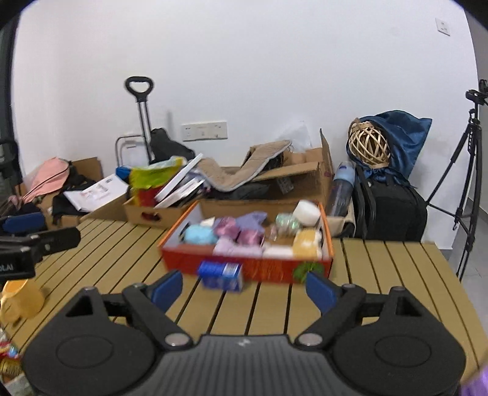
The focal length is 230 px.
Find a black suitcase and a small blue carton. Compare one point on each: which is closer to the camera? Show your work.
Black suitcase: at (400, 216), depth ~ 62.2 cm
Small blue carton: at (217, 275), depth ~ 37.5 cm
Depths: 37.5 < 62.2
Closer: small blue carton
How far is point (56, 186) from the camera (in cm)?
112.3
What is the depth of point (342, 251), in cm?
47.6
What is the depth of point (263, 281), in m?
0.403
